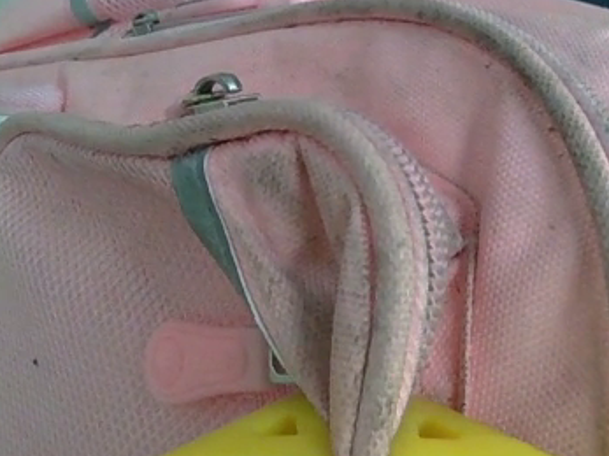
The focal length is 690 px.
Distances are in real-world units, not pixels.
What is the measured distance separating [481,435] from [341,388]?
0.02 meters

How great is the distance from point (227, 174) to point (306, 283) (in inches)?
0.79

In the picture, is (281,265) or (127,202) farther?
(127,202)

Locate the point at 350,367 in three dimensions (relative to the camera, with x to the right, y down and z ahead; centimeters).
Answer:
(0.5, 1.5, 7.7)

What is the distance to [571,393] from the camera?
88mm

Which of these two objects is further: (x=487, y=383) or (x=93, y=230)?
(x=93, y=230)

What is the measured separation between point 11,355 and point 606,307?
0.10 metres

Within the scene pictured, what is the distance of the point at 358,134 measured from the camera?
3.46 inches

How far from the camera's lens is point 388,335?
76mm

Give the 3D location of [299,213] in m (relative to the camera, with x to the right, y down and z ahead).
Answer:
(-0.001, -0.002, 0.095)

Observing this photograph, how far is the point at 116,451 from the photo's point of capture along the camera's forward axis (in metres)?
0.11

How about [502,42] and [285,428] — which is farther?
[502,42]

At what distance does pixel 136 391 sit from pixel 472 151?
65mm

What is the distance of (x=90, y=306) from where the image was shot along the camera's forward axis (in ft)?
0.39

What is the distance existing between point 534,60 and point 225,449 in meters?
0.07

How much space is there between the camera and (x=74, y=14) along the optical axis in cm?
16.6

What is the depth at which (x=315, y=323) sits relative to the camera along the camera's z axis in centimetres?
8.9

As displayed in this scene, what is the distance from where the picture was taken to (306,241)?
0.09 meters

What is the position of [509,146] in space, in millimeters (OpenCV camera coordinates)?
(31, -12, 100)

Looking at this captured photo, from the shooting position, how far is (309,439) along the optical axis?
0.08 meters
